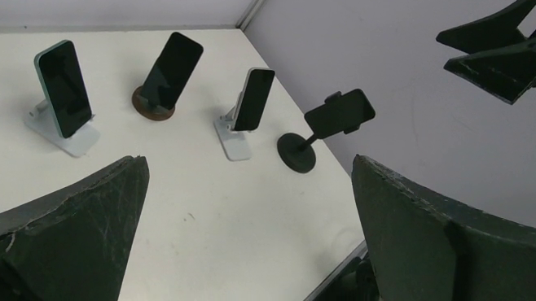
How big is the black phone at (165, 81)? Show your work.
Physical span ≈ 14.8 cm
Opposite edges: (152, 106), (189, 39)
Apparent span = √((189 - 152)² + (106 - 39)²) = 77 px
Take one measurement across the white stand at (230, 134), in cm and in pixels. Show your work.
Physical span ≈ 11.0 cm
Opposite edges: (224, 116), (240, 160)
Apparent span = √((240 - 224)² + (160 - 116)²) = 47 px
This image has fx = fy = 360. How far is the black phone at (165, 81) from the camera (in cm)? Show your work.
Distance from the camera = focal length · physical span / apparent span = 360 · 14.8 / 77 = 69.2 cm
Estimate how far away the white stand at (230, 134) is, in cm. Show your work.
Distance from the camera = focal length · physical span / apparent span = 360 · 11.0 / 47 = 84.3 cm
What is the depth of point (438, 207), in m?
0.081
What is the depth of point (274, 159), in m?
0.842
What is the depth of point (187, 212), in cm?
63.9
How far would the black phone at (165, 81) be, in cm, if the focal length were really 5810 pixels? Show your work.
Distance from the camera = focal length · physical span / apparent span = 5810 · 14.8 / 77 = 1116.7 cm
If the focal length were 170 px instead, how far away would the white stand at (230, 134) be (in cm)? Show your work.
Distance from the camera = focal length · physical span / apparent span = 170 · 11.0 / 47 = 39.8 cm
